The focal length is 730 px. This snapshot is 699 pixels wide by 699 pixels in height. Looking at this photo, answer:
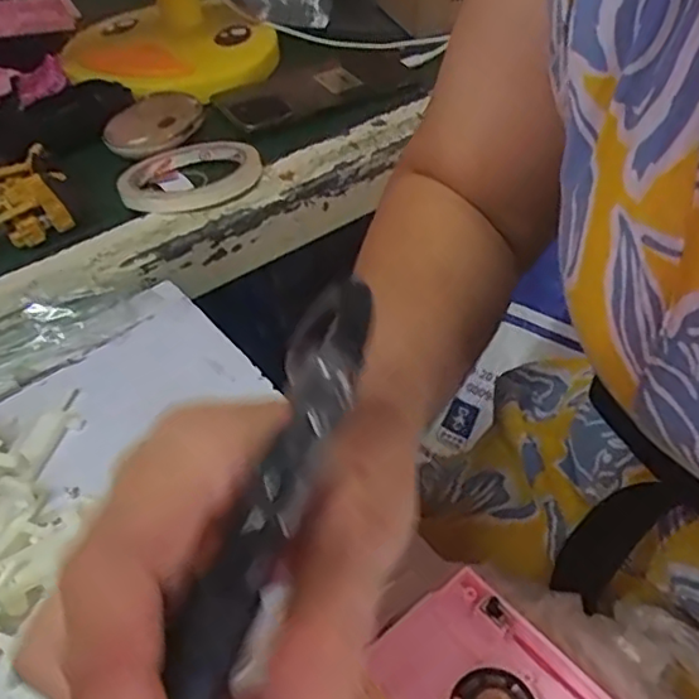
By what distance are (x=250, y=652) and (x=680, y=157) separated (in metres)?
0.177

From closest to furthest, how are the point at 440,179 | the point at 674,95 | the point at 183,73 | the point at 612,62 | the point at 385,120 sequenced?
the point at 674,95 → the point at 612,62 → the point at 440,179 → the point at 385,120 → the point at 183,73

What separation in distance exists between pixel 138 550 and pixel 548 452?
299 millimetres

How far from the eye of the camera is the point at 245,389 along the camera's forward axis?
0.390 m

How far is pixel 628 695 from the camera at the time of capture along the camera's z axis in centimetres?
23.0

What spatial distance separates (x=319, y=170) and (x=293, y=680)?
417mm

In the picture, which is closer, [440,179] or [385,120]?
[440,179]

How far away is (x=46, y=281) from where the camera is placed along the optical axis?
0.434m

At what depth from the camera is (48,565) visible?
0.300 m

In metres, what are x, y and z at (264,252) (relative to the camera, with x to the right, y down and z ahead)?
(-0.059, -0.067, 0.508)

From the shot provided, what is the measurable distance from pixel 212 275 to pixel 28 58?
47.5 centimetres

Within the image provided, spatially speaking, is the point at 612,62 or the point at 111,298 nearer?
the point at 612,62

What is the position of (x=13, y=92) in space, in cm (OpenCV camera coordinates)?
(-29.5, -22.5, 63.9)

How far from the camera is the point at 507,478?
0.419 m

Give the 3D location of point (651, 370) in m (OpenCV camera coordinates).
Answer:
(0.096, 0.007, 0.232)

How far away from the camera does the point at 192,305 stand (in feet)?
1.421

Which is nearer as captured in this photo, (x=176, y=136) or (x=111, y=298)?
(x=111, y=298)

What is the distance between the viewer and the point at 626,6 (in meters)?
0.225

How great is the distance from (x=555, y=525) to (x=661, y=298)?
0.181 m

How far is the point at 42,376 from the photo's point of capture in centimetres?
40.1

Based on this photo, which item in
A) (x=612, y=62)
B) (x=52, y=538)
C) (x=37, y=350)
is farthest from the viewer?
(x=37, y=350)

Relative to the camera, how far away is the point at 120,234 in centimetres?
46.4

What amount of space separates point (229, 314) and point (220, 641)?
0.375 metres
